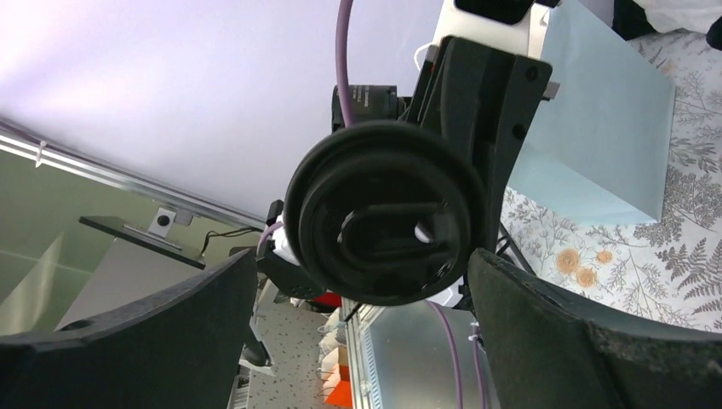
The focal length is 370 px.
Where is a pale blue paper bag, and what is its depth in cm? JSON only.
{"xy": [590, 169], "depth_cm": 42.3}
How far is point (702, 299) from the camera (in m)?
0.413
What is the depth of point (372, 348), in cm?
96.1
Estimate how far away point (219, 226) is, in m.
0.826
